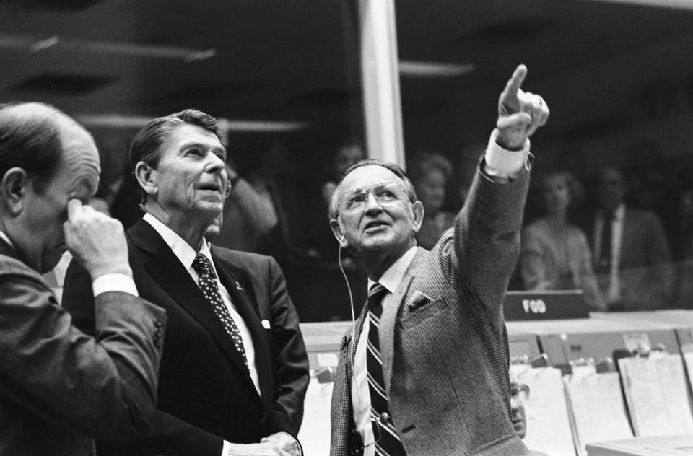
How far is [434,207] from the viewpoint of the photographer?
874cm

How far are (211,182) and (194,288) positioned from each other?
0.32 meters

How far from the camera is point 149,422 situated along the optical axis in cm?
299

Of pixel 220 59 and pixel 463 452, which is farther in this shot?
pixel 220 59

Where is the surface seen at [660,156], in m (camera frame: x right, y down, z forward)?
(1.98, -0.45, 11.65)

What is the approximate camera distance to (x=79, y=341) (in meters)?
2.87

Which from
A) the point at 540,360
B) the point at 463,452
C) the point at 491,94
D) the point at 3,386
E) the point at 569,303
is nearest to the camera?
the point at 3,386

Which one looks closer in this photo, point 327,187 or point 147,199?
point 147,199

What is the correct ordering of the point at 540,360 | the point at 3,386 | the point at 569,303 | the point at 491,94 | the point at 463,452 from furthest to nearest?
the point at 491,94, the point at 569,303, the point at 540,360, the point at 463,452, the point at 3,386

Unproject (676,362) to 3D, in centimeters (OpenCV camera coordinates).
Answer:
(134, 55, 755)

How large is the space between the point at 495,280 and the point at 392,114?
14.5 ft

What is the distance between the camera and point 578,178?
38.2ft

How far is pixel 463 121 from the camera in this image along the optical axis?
32.8ft

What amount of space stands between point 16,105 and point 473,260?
1.15m

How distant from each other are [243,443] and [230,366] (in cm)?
19

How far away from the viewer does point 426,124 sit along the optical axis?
927 cm

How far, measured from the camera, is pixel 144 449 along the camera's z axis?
390cm

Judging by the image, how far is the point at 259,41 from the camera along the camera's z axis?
9.04 metres

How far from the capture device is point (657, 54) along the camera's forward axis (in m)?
11.2

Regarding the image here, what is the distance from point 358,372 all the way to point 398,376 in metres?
0.37

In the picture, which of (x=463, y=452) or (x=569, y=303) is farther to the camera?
(x=569, y=303)

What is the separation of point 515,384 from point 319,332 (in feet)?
3.33

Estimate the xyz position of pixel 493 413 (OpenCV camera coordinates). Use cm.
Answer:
(32, 41, 408)
